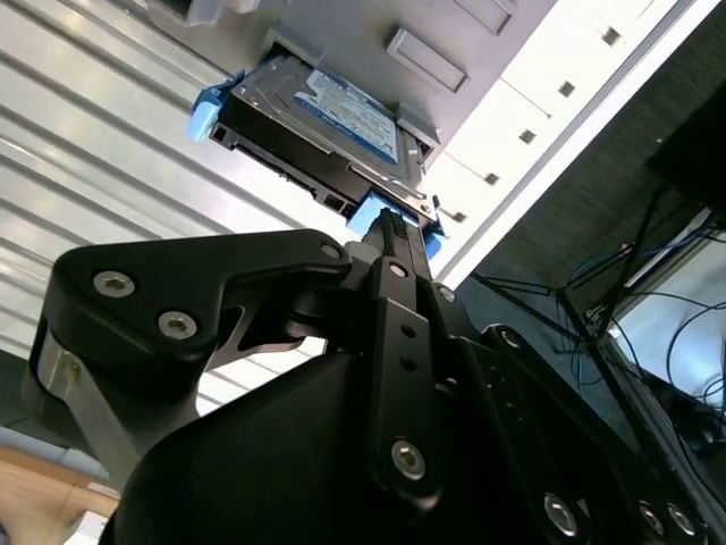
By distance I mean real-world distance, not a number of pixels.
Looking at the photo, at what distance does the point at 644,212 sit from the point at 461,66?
3.818ft

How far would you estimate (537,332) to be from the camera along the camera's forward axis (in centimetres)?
146.3

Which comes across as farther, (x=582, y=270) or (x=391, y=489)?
(x=582, y=270)

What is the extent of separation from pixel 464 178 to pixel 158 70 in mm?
237

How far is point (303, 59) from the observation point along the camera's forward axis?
0.268 metres

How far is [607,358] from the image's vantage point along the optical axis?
105.0 cm

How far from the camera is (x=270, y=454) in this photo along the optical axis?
0.063 metres

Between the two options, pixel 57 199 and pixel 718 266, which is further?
pixel 718 266

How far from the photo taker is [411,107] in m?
0.313

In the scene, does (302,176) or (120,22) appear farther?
(120,22)

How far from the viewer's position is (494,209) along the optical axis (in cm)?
36.3

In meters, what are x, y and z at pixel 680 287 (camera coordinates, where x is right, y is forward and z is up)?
(0.856, 1.193, -0.048)

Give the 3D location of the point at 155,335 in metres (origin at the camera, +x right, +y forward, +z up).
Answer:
(-0.032, 0.070, -0.010)

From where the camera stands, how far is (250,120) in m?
0.178

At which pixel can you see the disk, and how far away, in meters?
[330, 119], 0.213 meters

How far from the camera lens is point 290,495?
59mm

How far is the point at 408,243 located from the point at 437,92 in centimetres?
19.8

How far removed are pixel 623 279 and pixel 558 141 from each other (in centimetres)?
92.2
